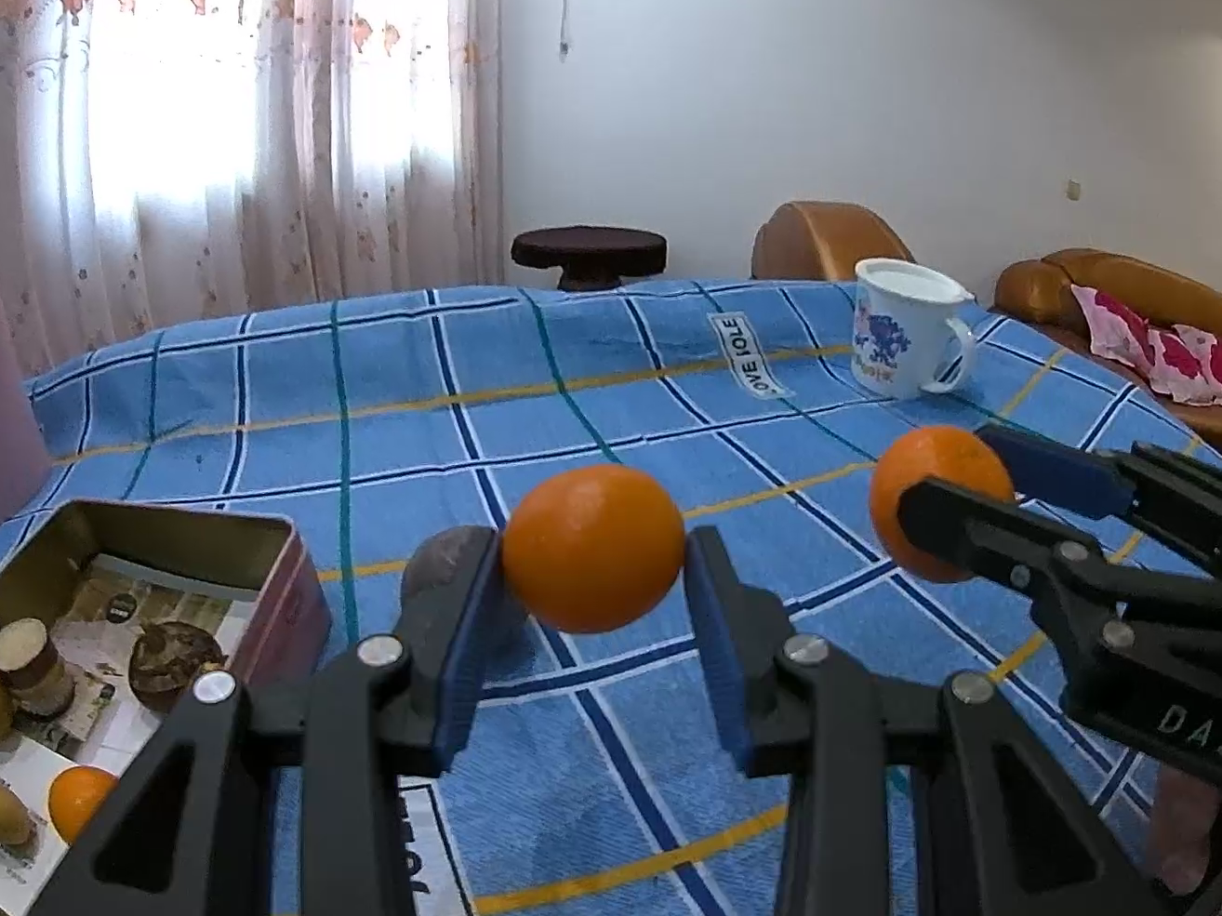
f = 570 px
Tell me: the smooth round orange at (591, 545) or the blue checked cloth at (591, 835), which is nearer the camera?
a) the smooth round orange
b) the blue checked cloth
a)
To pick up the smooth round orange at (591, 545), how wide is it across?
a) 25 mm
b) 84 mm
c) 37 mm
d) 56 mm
c)
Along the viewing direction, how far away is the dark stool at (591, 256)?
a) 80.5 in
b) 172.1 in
a)
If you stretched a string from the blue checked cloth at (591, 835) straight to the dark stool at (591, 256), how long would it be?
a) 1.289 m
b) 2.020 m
b)
